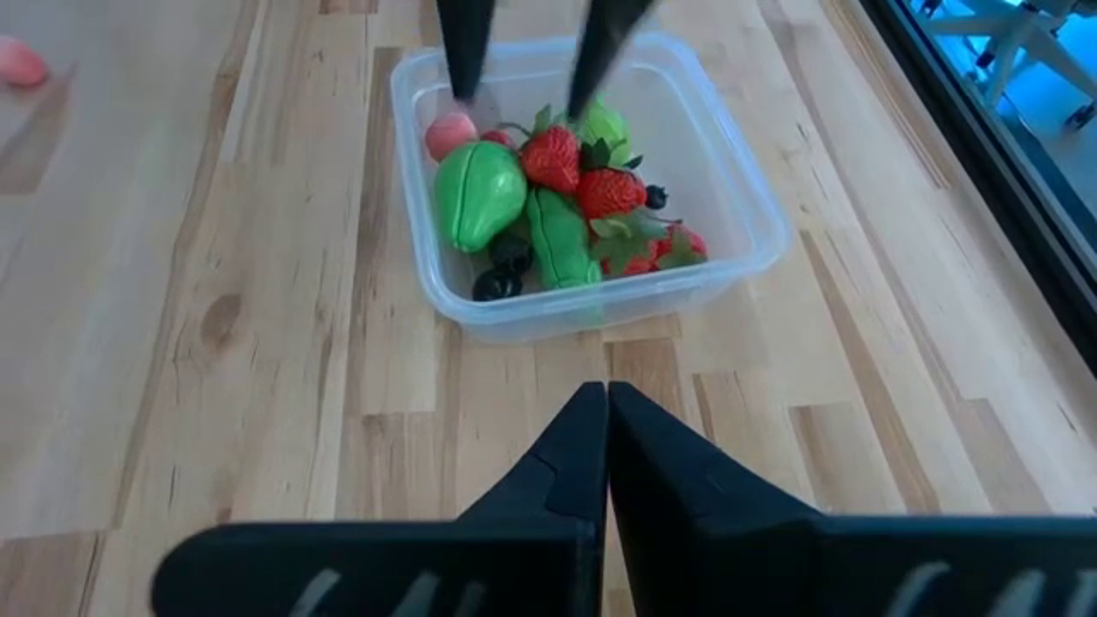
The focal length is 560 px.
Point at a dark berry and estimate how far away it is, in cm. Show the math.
Position in the image: (497, 285)
Edge pixels: (473, 285), (521, 285)
Apparent size = 521 − 473 = 48 px
Actual size ≈ 2.6 cm
Distance from the camera = focal length × actual size / apparent size = 560 × 2.6 / 48 = 30.3 cm
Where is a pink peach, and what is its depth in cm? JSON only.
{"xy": [451, 131], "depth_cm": 31.1}
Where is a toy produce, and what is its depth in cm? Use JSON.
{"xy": [588, 237], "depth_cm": 31.3}
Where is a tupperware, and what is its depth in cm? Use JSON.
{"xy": [688, 139], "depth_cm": 32.3}
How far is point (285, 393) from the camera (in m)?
0.27
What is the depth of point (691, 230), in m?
0.33
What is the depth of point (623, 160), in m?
0.34
